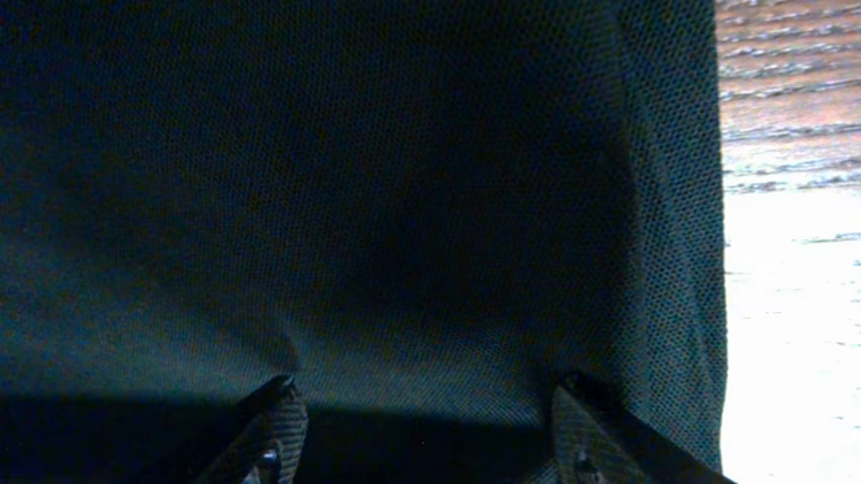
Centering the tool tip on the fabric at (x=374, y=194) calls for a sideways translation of 1.0 cm left.
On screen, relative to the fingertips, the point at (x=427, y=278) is higher.
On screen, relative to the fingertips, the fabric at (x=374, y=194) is higher.
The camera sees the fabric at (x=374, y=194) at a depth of 8.6 cm.
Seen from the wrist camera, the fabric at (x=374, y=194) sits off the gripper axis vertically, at 4.4 cm up.
